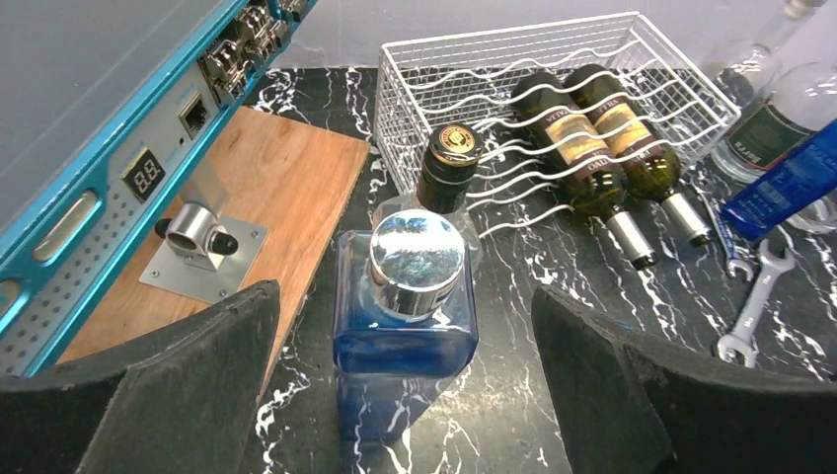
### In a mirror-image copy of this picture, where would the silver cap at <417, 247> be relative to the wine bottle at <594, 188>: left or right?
right

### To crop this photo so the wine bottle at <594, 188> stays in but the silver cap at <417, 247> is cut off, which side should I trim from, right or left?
left

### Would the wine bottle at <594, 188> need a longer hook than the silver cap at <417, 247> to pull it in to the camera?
yes

